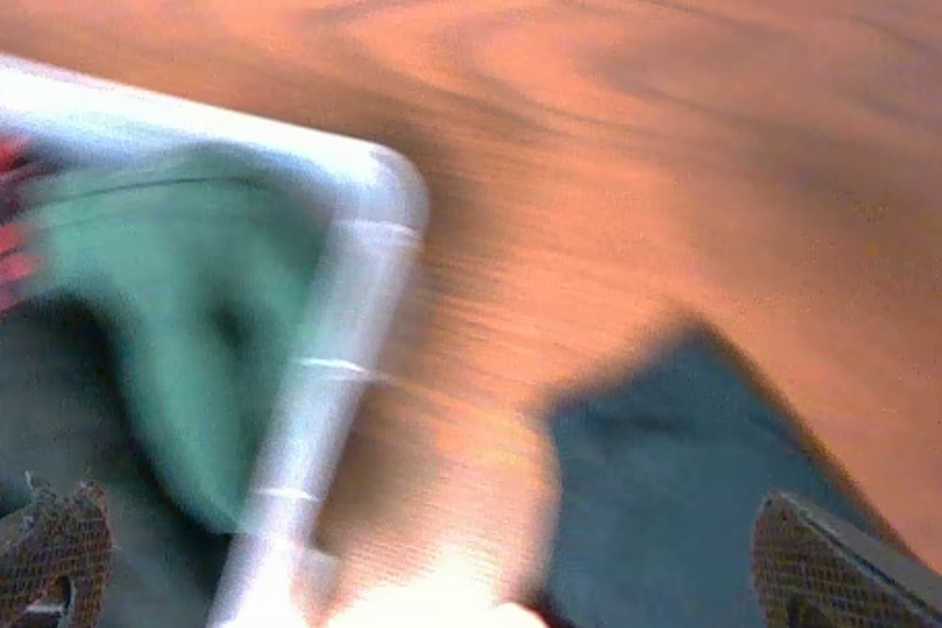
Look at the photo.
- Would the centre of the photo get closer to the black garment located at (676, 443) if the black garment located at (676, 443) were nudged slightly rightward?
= no
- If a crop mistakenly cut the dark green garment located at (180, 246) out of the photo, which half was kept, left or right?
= right
